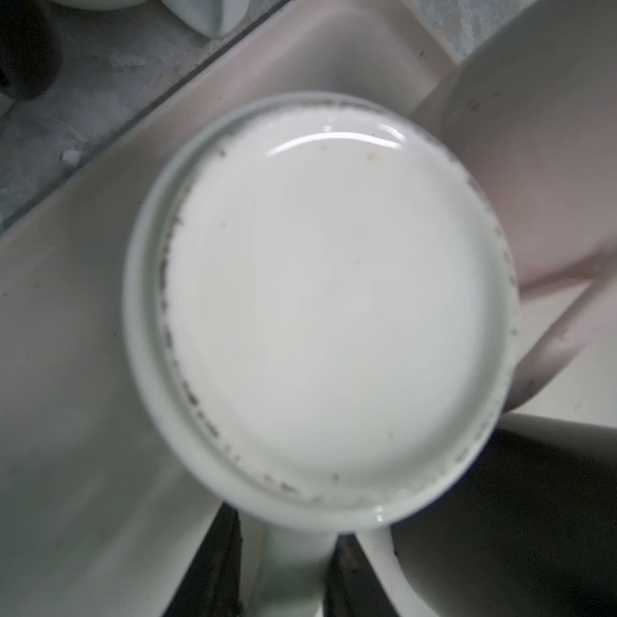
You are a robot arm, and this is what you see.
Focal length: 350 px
which way from the pale pink mug located at <565, 186> are the jaws in the image, right or left?
a) left b) right
Answer: a
From the camera's view, to reach the upside-down white glazed mug located at <325, 320>, which way must the pale pink mug located at <565, 186> travel horizontally?
a) left b) right
Answer: a
Should the pale pink mug located at <565, 186> go down or up in the frame in order to reach the upside-down white glazed mug located at <325, 320>?
a) up b) down
Answer: b
